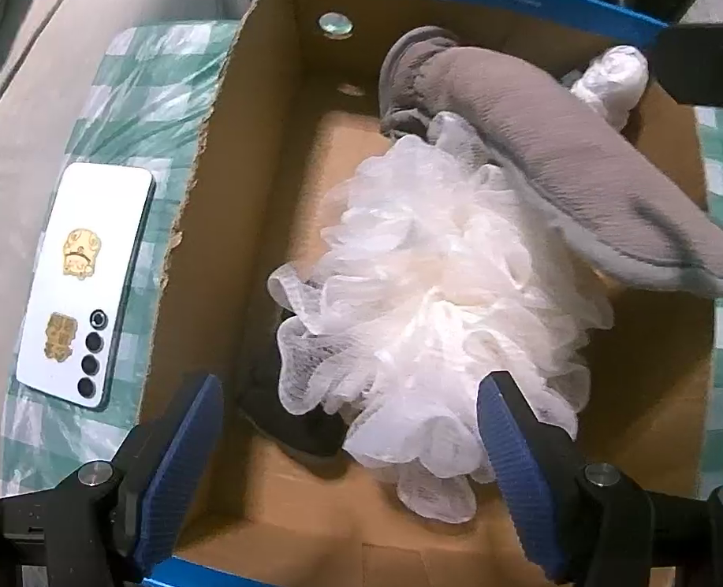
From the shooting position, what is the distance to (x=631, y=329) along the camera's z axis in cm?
24.1

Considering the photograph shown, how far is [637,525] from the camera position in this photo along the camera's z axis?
64 mm

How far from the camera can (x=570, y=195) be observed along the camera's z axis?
0.451ft

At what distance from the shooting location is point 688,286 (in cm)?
12.2

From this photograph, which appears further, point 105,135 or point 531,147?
point 105,135

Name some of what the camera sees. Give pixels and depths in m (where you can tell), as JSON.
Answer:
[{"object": "grey fleece sock", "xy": [555, 162], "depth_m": 0.144}, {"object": "white phone", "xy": [86, 284], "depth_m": 0.277}, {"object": "white mesh bath pouf", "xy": [429, 288]}, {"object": "black sock", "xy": [284, 420]}, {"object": "cardboard box", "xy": [224, 162], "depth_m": 0.207}]

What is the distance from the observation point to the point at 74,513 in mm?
65

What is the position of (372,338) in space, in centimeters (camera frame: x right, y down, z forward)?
(0.4, 1.7, 17.8)

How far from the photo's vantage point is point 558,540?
0.07 meters

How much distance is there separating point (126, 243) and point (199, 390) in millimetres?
217

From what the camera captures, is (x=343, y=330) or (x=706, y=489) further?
(x=706, y=489)

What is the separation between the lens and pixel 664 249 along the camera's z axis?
4.79 inches

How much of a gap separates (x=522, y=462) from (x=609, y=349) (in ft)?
0.68

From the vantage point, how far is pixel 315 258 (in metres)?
0.29

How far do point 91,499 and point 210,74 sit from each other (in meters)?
0.32

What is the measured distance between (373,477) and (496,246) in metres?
0.16

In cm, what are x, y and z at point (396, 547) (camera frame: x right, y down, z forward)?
(2.1, 14.9, 25.5)

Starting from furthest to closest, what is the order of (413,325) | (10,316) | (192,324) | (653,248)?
(10,316)
(192,324)
(413,325)
(653,248)
